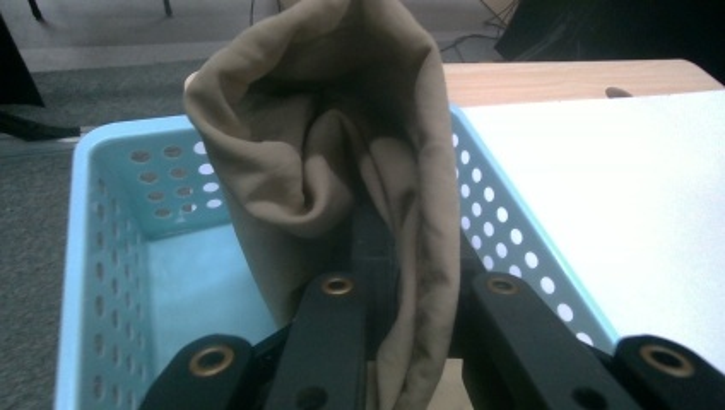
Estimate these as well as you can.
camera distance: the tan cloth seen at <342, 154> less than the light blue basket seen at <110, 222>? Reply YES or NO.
YES
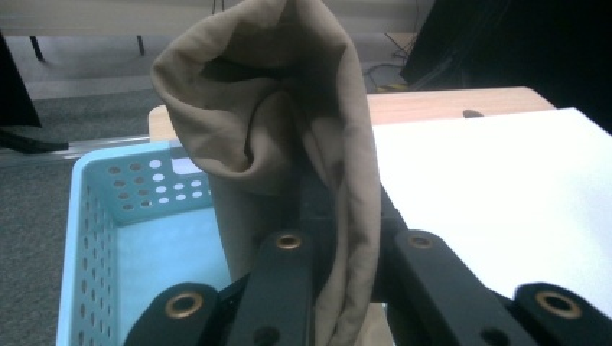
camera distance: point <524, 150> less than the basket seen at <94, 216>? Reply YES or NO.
NO
